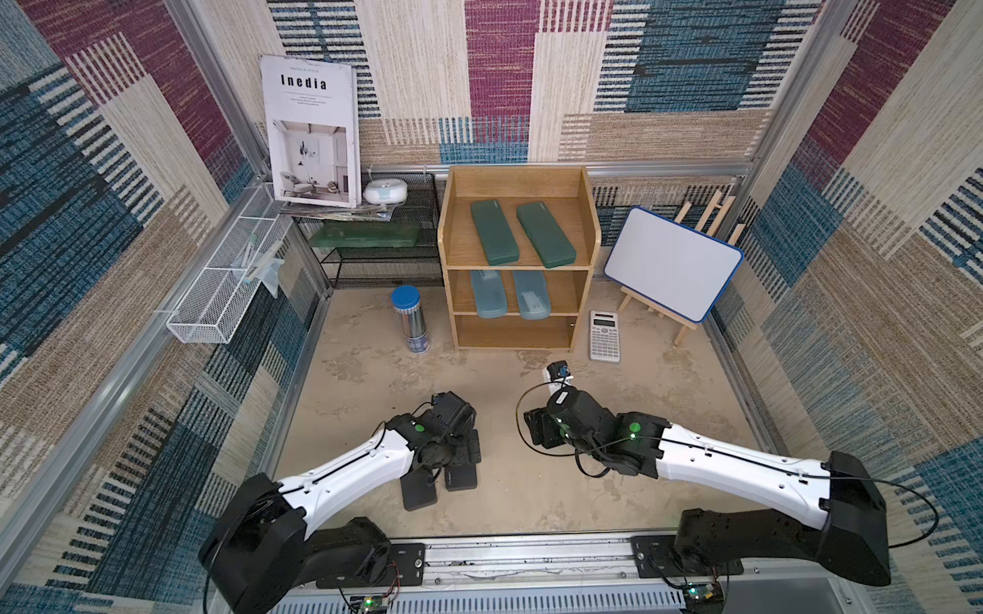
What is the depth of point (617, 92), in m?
0.840
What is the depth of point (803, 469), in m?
0.447
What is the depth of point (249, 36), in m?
0.744
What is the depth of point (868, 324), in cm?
69.1
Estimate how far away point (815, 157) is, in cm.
79.5
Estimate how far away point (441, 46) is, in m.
0.762
